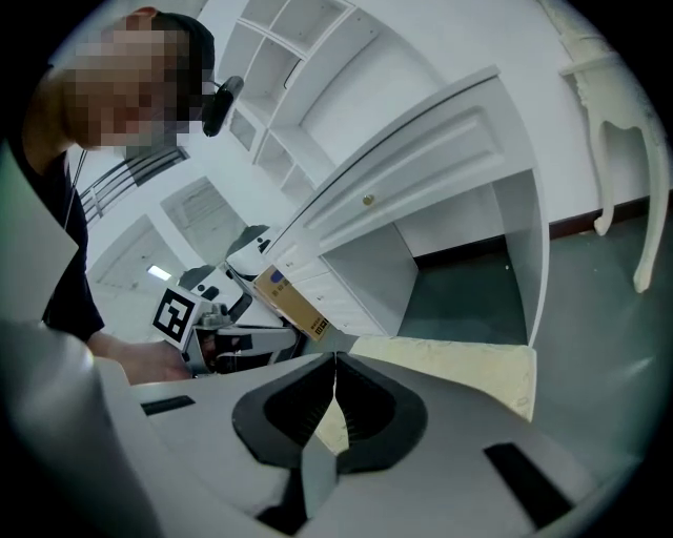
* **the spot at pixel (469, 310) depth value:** 59cm
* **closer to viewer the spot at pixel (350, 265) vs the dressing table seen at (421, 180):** the dressing table seen at (421, 180)
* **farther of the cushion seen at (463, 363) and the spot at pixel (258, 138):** the spot at pixel (258, 138)
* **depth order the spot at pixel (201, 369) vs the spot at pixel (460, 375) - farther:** the spot at pixel (460, 375)
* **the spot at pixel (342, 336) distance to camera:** 106cm
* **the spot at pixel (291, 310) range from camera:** 111cm
